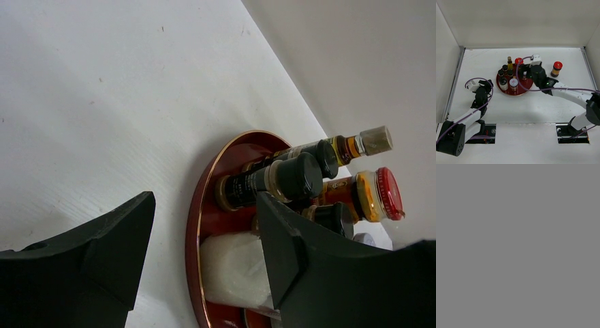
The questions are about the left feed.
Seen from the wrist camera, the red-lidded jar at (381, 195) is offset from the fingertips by 0.201 meters right.
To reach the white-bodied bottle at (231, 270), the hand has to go right.
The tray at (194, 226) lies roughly 0.098 meters from the fingertips.
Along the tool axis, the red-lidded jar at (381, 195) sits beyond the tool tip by 0.088 meters.
